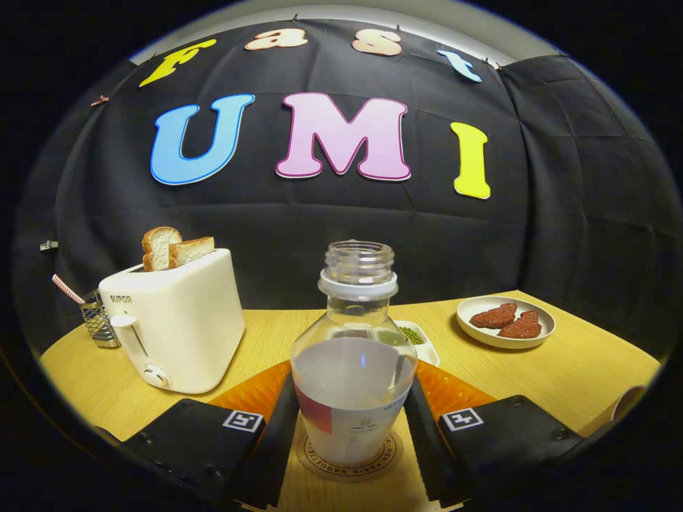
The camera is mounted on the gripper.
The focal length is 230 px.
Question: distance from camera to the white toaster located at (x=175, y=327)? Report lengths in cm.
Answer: The camera is 16.0cm from the white toaster located at (x=175, y=327).

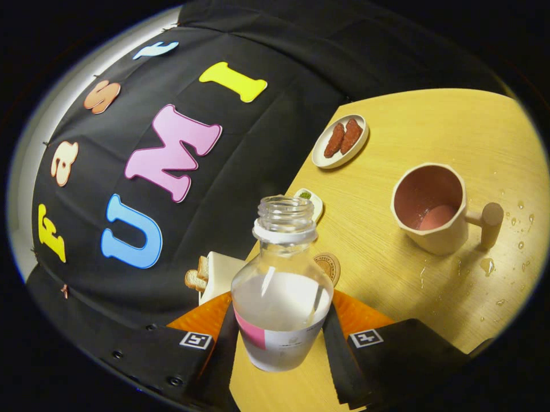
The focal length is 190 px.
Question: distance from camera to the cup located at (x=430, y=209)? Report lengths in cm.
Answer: The camera is 20.1cm from the cup located at (x=430, y=209).

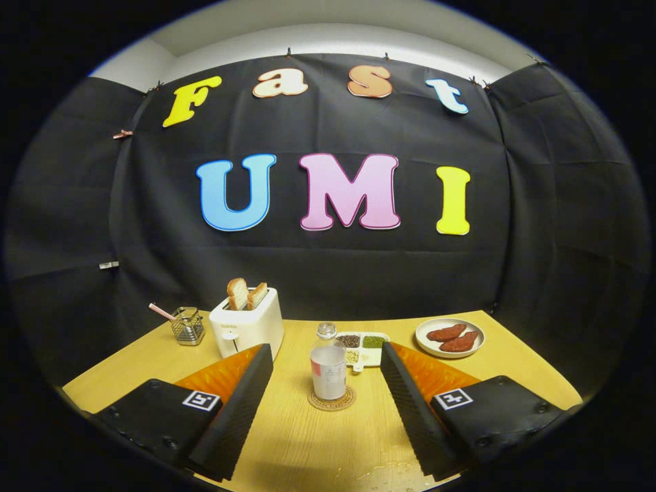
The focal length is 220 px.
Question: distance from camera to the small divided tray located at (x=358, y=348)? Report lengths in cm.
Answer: The camera is 48.5cm from the small divided tray located at (x=358, y=348).

